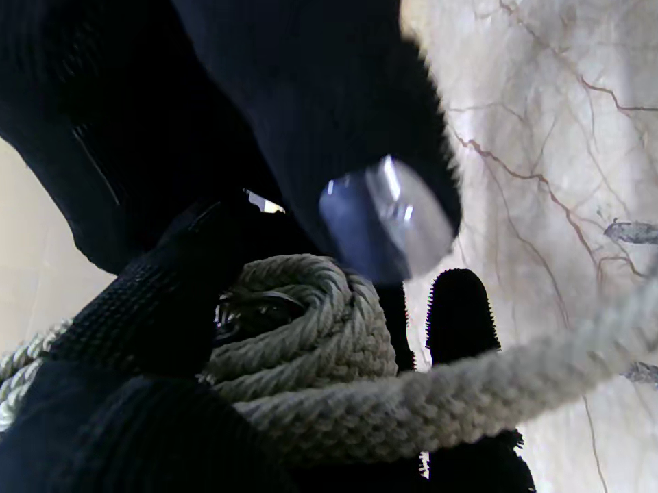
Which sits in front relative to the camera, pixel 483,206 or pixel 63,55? pixel 63,55
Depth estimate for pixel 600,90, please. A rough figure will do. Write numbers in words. eight inches
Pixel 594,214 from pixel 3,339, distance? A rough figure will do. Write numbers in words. nineteen inches
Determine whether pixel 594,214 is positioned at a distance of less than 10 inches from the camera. yes
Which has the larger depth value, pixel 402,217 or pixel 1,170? pixel 1,170
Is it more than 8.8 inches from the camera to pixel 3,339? yes
